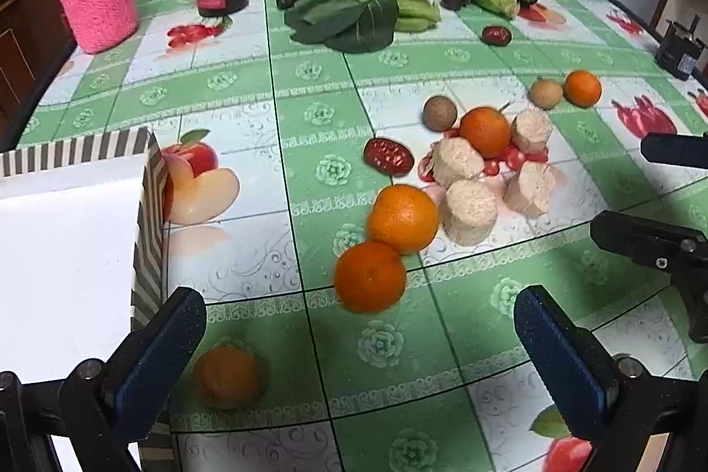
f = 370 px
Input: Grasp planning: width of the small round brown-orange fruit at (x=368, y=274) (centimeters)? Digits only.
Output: 2.9
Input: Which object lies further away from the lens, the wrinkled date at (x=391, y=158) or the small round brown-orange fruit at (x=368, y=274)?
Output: wrinkled date
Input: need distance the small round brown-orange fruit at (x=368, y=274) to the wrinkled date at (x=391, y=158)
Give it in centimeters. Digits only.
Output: 7.6
